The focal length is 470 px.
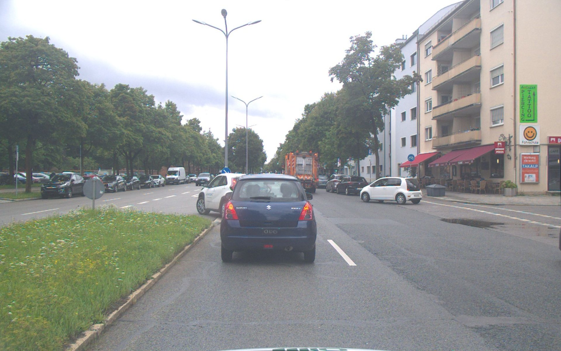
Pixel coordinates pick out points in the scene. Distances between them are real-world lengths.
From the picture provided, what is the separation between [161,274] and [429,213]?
51.5 ft

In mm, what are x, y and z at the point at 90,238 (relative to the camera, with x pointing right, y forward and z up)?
(-3538, 8583, -1135)

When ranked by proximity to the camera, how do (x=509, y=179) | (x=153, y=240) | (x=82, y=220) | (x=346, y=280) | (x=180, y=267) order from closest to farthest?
(x=346, y=280), (x=180, y=267), (x=153, y=240), (x=82, y=220), (x=509, y=179)

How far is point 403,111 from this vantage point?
56.0 m

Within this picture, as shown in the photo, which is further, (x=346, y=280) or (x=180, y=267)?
(x=180, y=267)

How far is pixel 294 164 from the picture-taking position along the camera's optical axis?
38.3 meters

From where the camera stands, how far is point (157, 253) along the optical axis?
24.5ft

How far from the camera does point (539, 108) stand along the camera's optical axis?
3131cm

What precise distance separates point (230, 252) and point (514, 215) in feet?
48.1

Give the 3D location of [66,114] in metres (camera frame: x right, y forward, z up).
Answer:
(-15.54, 33.50, 3.91)

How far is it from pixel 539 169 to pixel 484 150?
376 cm

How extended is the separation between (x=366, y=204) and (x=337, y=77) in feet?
48.4

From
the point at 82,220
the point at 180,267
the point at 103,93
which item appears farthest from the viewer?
the point at 103,93

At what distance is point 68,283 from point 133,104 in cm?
5012

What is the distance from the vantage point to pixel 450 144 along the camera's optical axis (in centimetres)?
4551

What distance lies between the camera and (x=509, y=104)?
32371 millimetres

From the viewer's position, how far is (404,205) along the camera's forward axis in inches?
981

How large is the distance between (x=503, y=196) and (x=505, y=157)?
150 inches

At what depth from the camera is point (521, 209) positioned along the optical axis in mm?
21239

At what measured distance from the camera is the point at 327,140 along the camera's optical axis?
184ft

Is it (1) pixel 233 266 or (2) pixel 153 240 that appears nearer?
(1) pixel 233 266

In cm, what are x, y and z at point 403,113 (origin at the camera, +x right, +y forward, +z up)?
(1428, 5686, 678)

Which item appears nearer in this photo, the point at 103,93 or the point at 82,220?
the point at 82,220
